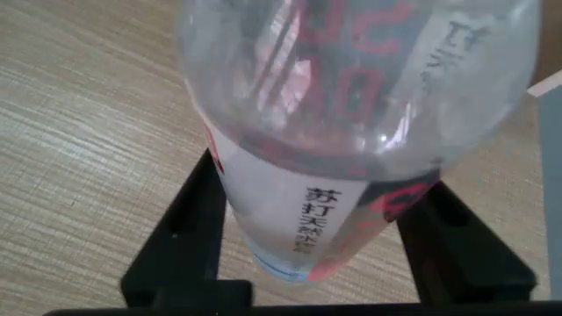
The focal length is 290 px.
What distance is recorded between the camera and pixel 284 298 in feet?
0.641

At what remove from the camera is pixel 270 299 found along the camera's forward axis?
0.192 meters
